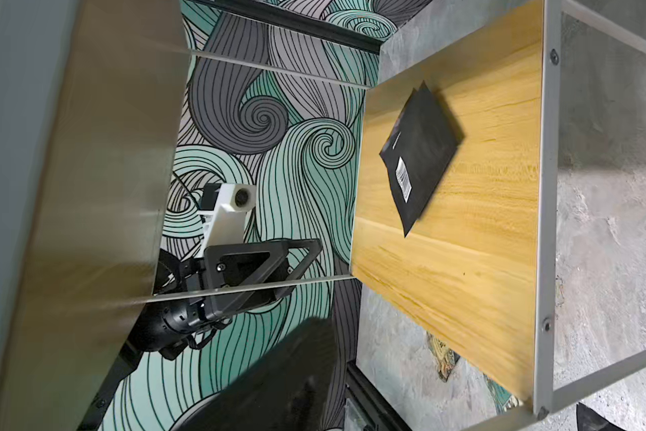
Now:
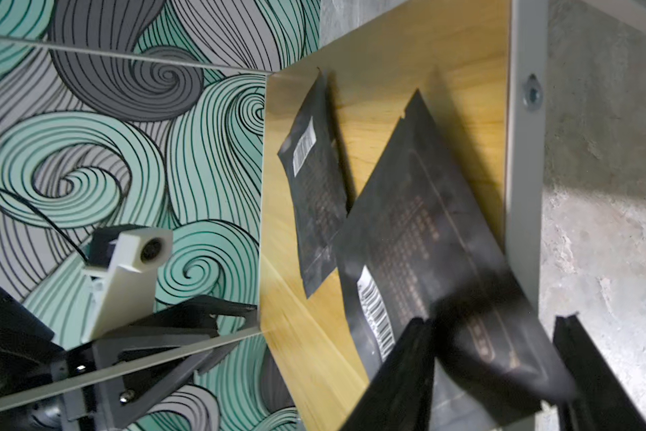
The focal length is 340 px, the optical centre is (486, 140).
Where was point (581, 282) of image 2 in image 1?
[594, 225]
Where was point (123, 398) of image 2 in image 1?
moved
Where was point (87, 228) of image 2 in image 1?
[195, 239]
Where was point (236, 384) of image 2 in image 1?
hidden
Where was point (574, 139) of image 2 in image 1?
[583, 121]
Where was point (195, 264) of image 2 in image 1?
hidden
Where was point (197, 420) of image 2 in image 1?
hidden
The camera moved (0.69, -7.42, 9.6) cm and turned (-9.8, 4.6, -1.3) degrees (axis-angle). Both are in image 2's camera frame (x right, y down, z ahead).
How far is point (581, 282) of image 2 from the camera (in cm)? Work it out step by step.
Match in image 1: (594, 225)
Lens distortion: small, but non-square pixels can throw off triangulation
Depth ≈ 24.3 cm
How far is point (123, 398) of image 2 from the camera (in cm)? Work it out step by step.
Match in image 1: it moved, so can't triangulate
Depth ≈ 26.0 cm
